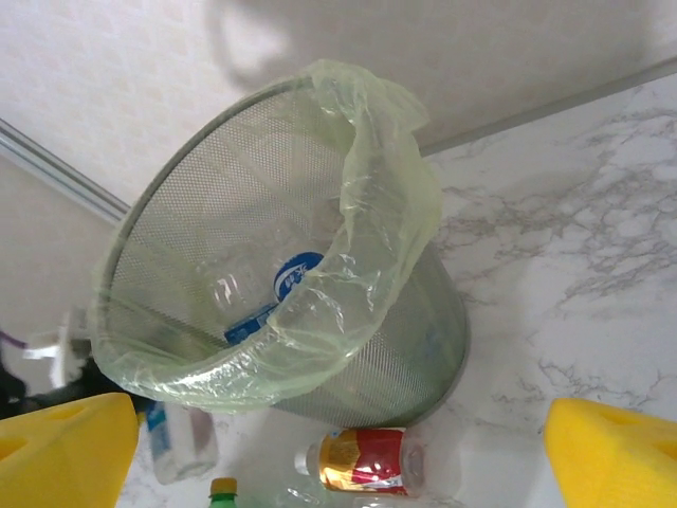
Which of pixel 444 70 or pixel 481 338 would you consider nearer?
pixel 481 338

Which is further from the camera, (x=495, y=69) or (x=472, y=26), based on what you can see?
(x=495, y=69)

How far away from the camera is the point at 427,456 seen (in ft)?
1.359

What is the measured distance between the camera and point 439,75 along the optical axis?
1.829 feet

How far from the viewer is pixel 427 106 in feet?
1.969

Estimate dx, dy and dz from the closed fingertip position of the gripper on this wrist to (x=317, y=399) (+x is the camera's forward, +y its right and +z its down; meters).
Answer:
(0.229, -0.016, 0.074)

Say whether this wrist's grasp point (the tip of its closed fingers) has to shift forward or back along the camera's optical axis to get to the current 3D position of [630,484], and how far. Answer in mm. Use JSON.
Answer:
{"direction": "back", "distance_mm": 25}

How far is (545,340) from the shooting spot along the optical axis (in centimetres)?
41.2

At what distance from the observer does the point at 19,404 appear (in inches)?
12.16

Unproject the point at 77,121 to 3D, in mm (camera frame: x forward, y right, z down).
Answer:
(688, -434, -227)

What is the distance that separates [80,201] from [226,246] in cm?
55.9

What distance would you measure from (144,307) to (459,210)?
39.3 cm

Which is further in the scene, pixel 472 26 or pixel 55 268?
pixel 55 268

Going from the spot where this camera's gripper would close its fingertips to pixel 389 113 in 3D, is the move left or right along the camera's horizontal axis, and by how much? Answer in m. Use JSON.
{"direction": "right", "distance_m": 0.028}

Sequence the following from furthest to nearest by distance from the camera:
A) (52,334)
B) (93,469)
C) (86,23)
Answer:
1. (86,23)
2. (52,334)
3. (93,469)

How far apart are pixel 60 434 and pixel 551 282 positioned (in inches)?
18.03

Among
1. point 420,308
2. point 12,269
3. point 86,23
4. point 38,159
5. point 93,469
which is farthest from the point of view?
point 38,159

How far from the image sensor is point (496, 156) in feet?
1.843

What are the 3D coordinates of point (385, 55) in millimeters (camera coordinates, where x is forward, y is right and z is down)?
(538, 62, -262)

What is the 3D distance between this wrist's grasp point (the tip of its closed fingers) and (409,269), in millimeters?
165

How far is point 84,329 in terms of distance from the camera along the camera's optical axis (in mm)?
397

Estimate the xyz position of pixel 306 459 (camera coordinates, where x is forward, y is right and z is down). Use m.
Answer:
(0.432, -0.033, 0.211)

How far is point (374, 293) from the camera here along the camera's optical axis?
0.726 ft

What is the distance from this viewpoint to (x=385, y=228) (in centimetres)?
21.6

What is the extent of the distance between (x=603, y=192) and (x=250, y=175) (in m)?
0.386

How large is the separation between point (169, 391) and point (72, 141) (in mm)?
676

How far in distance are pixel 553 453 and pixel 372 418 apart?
32.1 centimetres
